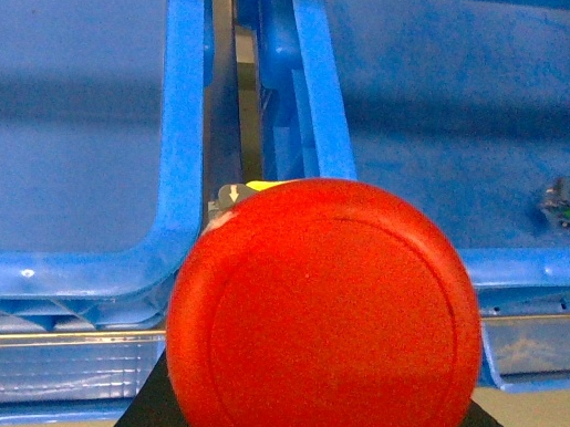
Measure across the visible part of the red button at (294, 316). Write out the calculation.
True size ≈ 4.2 cm
Opposite edges: (167, 316), (479, 316)
Size in pixels = 479 - 167 = 312 px
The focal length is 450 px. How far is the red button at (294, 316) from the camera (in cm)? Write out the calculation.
Depth = focal length × true size / size in pixels = 450 × 4.2 / 312 = 6.1 cm
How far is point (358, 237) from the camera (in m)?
0.061
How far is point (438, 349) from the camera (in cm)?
6.0
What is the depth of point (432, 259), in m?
0.061
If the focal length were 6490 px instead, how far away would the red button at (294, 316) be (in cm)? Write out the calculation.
Depth = focal length × true size / size in pixels = 6490 × 4.2 / 312 = 87.4 cm
